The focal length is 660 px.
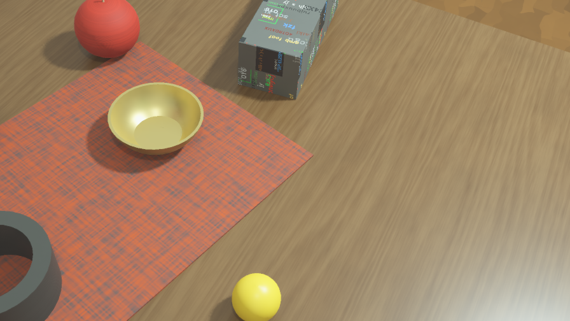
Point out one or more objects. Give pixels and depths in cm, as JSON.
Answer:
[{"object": "ball", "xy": [256, 297], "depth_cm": 55.7}, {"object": "bowl", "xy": [156, 118], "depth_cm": 73.4}]

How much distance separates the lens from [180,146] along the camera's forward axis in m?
0.681

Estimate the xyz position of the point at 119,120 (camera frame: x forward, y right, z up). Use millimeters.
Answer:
(709, -177, 43)

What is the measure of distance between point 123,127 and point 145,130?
0.080 ft

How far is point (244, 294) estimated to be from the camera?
0.560 meters

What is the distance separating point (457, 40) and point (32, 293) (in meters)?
0.607

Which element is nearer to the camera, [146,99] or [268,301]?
[268,301]

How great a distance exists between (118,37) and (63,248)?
263 mm

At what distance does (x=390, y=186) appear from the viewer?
699mm

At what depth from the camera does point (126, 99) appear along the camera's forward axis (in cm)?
71.8

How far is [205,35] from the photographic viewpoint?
33.21 inches

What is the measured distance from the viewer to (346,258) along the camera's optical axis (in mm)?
636

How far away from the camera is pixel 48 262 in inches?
21.85

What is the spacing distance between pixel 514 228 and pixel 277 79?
0.998 feet

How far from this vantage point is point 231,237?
64.4 cm

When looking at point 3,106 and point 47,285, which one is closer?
point 47,285

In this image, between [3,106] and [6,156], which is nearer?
[6,156]

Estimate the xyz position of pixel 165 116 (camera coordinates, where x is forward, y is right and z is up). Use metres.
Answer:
(0.736, -0.133, 0.048)
